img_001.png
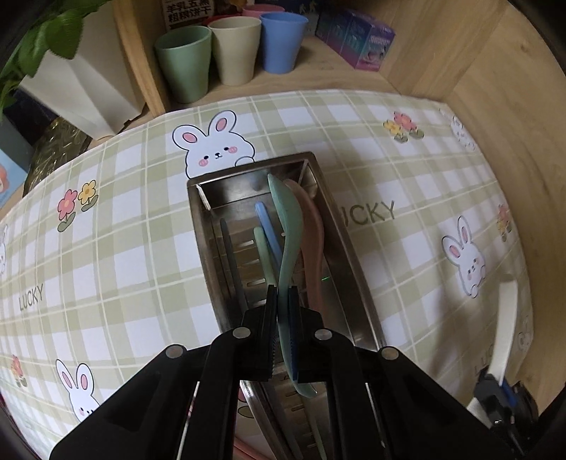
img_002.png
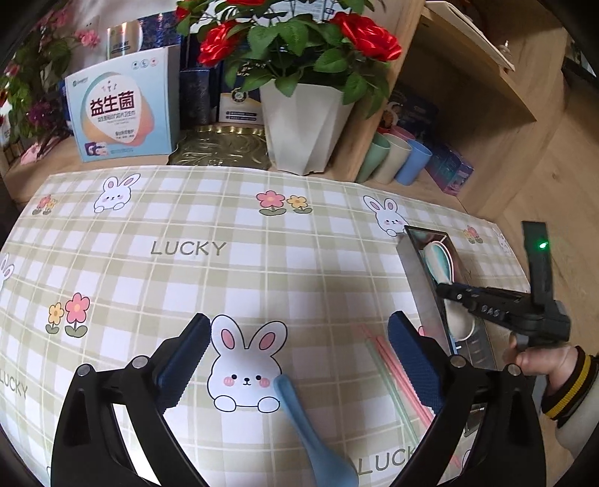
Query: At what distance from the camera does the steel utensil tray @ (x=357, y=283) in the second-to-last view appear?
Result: 13.2cm
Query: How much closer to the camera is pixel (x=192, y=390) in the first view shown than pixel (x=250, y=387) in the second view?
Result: 11.2cm
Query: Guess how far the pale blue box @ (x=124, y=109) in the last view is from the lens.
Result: 29.3cm
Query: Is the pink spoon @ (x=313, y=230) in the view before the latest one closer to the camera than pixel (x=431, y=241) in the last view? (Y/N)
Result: Y
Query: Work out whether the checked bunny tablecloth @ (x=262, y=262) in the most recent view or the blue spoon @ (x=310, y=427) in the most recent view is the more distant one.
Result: The checked bunny tablecloth
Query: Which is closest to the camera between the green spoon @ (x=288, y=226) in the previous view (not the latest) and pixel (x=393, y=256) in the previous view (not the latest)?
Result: The green spoon @ (x=288, y=226) in the previous view (not the latest)
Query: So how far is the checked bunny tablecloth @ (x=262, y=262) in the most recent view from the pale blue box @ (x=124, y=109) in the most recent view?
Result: 42.2cm
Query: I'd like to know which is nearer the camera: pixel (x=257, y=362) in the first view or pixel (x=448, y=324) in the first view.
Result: Pixel (x=257, y=362) in the first view
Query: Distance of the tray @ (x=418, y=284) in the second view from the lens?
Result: 26.2cm
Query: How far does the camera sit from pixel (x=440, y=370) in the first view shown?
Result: 15.0cm
